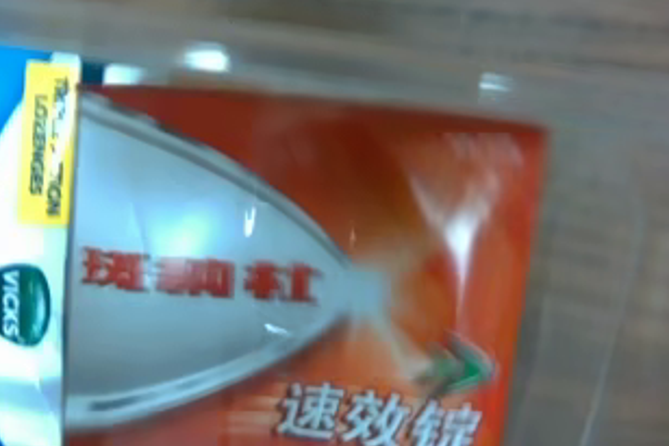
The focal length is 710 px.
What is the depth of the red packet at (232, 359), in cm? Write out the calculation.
Physical size ≈ 6.7 cm
Opposite edges: (71, 345), (506, 385)
Size in the image = sqrt((506 - 71)^2 + (385 - 345)^2) = 437 px
Depth = focal length * physical size / size in the image = 710 * 6.7 / 437 = 10.9 cm
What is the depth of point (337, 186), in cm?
10.3
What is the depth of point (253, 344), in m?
0.11
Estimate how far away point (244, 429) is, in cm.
11.1
